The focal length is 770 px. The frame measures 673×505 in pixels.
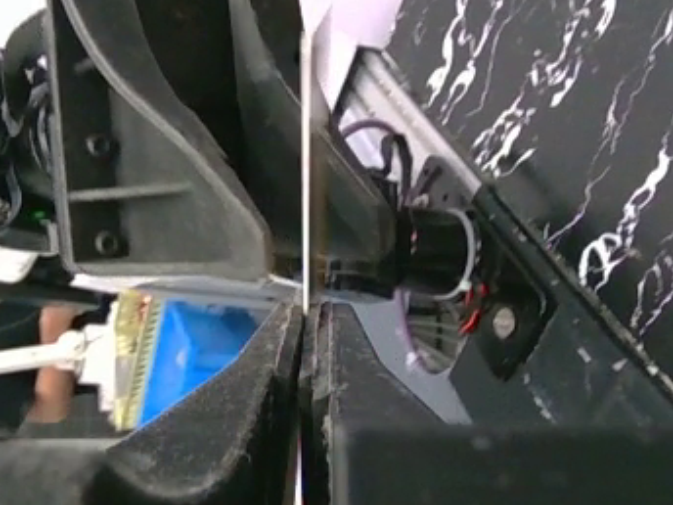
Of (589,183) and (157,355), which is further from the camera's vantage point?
(157,355)

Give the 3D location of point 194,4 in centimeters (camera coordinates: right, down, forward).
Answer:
(-4.7, -8.2, 25.1)

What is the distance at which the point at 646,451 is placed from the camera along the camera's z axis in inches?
1.32

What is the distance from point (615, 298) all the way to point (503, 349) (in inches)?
3.89

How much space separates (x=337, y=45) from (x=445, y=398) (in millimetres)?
379

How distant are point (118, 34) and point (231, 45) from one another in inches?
1.95

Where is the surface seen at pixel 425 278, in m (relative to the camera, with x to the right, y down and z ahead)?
(0.061, 0.018, 0.526)

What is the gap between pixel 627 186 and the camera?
42.8 centimetres

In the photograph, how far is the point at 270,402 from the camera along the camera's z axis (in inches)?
3.59

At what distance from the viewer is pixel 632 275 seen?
16.35 inches

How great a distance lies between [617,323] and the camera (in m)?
0.423

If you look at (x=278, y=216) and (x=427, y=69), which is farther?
(x=427, y=69)

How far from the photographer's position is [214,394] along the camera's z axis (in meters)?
0.094

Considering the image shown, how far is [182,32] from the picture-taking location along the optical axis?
24.9 centimetres

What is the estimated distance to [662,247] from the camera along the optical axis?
15.72 inches

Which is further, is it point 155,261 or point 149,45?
point 149,45

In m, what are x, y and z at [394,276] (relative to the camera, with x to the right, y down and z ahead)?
(0.038, 0.016, 0.513)

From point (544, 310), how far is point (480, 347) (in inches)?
2.83

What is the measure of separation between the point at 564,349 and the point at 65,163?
1.088 feet

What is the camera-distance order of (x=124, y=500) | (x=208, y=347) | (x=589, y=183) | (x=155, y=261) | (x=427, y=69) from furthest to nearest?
1. (x=208, y=347)
2. (x=427, y=69)
3. (x=589, y=183)
4. (x=155, y=261)
5. (x=124, y=500)

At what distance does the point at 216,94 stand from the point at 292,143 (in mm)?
39

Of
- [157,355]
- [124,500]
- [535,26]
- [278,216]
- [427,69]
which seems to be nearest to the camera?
[124,500]

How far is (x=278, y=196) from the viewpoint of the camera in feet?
0.788
